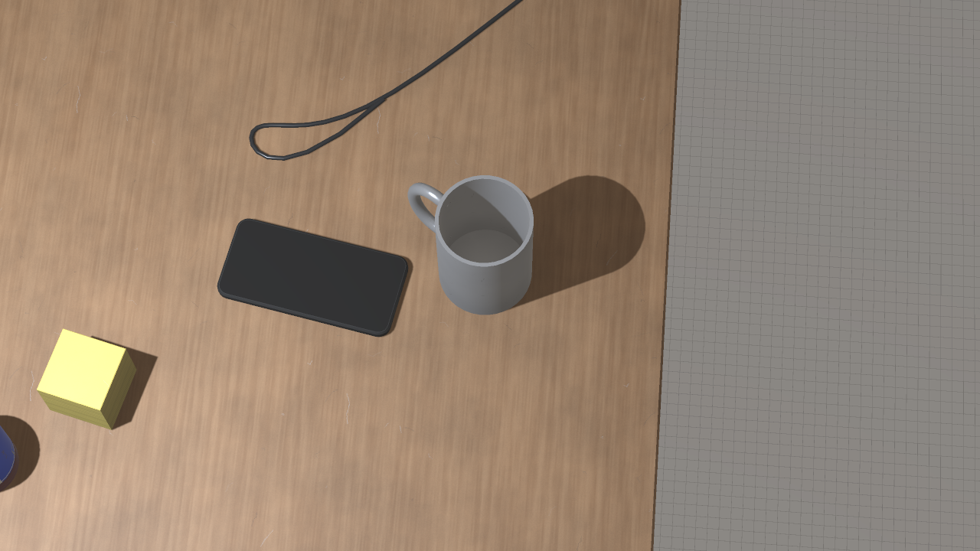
Input: For this image, determine the depth of the block at pixel x=86, y=379. I need it in cm.
Output: It's roughly 163 centimetres from the lens.
Input: In this picture, how far from the camera is the phone at pixel x=313, y=277? I need it in cm.
Output: I'd say 171 centimetres.
Input: Say the depth of the mug at pixel x=480, y=235. I need it in cm.
Output: 172 centimetres.
Input: Guess how far the surface at x=509, y=194 is from the lens. I need it in cm.
Output: 164 centimetres, roughly.
Input: Is the surface at x=238, y=513 less than 210 centimetres away from where the picture was taken?
Output: yes
Input: How far is the surface at x=446, y=210 from where the picture was taken? I need it in cm.
Output: Depth: 165 centimetres.
